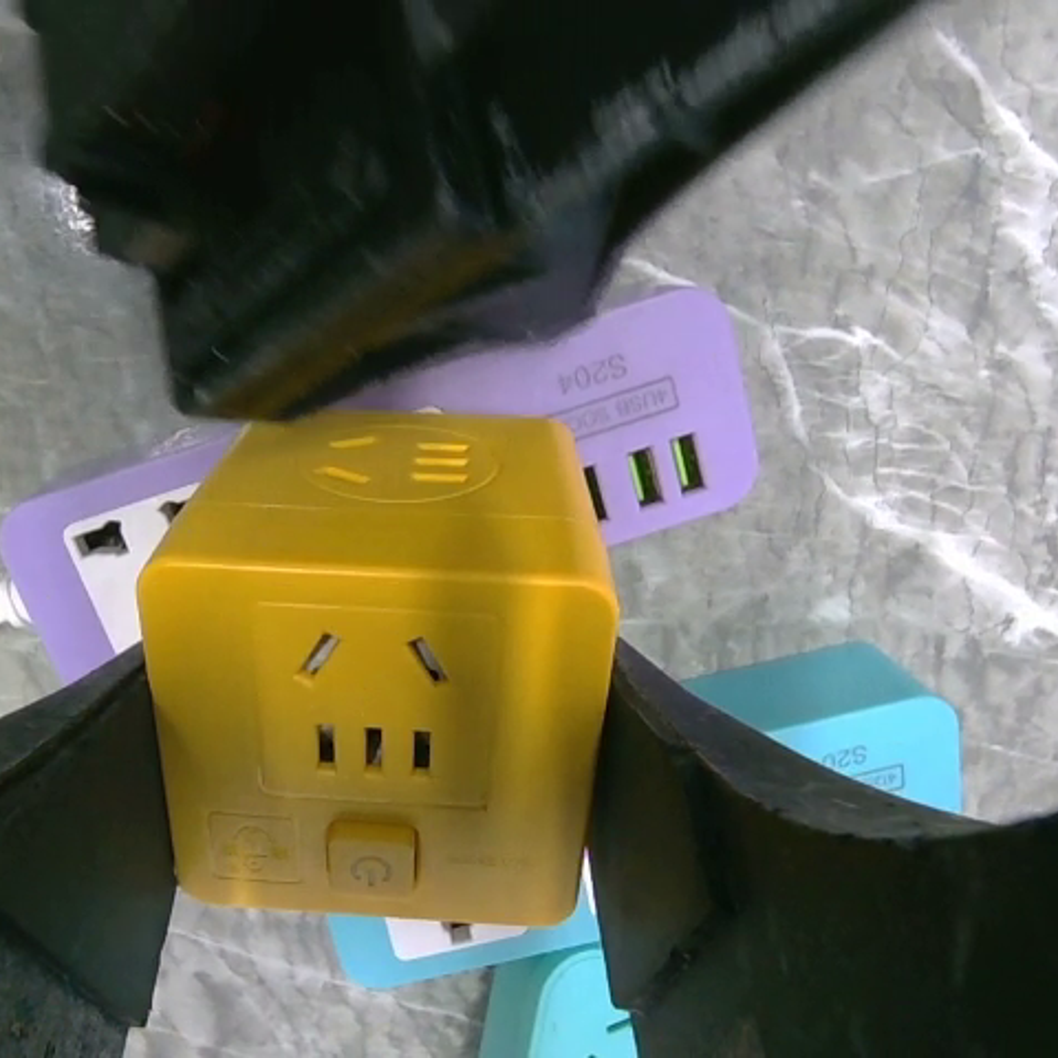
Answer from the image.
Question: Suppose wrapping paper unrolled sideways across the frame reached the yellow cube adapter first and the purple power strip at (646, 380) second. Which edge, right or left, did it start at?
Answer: Left.

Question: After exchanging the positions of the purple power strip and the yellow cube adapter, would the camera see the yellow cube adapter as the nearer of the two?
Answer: No.

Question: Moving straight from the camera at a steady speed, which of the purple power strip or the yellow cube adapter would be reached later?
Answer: The purple power strip.

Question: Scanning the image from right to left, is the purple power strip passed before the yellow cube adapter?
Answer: Yes.

